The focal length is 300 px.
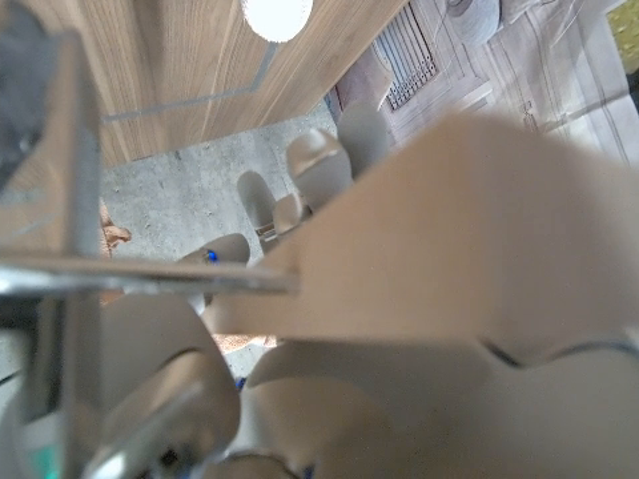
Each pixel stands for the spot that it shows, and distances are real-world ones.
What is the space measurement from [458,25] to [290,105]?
40.3 cm

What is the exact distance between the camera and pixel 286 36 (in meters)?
0.300

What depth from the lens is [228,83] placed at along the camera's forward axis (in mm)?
544

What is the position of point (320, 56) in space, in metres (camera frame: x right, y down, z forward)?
(0.000, -0.339, 0.606)

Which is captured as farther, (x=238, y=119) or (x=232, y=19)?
(x=238, y=119)

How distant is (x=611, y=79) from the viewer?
0.390 meters

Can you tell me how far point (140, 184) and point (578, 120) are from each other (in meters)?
0.827

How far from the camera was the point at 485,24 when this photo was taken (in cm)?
49.3

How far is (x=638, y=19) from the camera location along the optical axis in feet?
1.176

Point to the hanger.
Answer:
(96,272)

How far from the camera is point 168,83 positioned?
462 millimetres

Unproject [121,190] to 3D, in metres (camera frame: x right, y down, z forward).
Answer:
(-0.464, -0.104, 0.671)

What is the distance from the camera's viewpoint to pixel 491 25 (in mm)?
487

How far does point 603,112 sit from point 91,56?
0.644m

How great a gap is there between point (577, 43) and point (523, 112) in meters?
0.097

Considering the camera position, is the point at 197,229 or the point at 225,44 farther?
the point at 197,229

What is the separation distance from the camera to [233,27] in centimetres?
41.1

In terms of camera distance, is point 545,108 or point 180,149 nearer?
point 545,108
